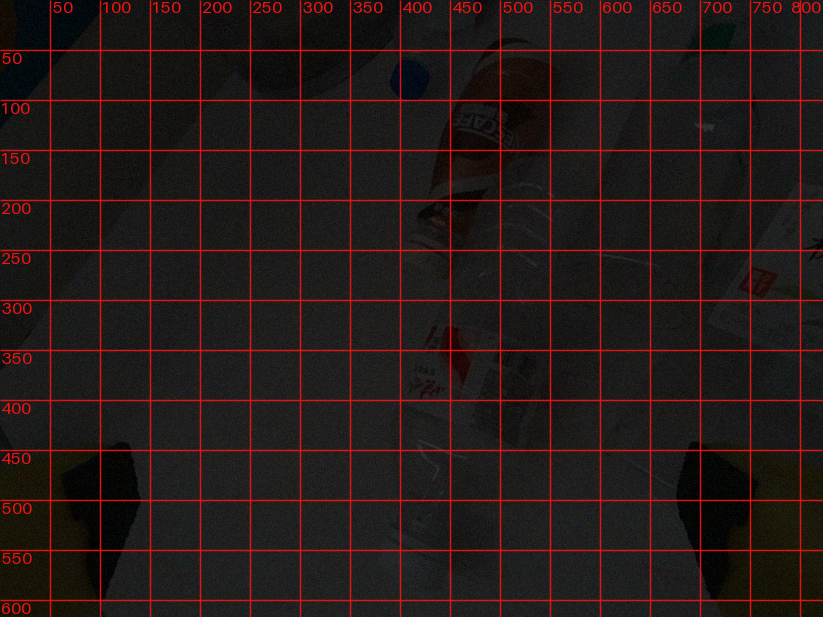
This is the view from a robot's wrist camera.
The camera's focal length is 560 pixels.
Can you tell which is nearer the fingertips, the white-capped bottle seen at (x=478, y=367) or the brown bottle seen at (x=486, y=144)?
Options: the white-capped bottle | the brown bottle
the white-capped bottle
